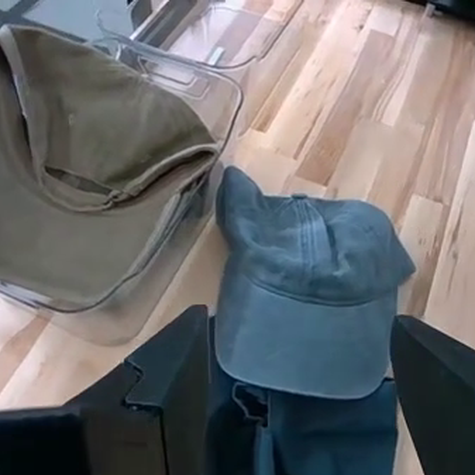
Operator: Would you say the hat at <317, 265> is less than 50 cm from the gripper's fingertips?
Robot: Yes
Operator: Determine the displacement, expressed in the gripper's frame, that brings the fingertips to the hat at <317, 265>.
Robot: 1.7 cm to the right, 8.4 cm down, 26.8 cm forward
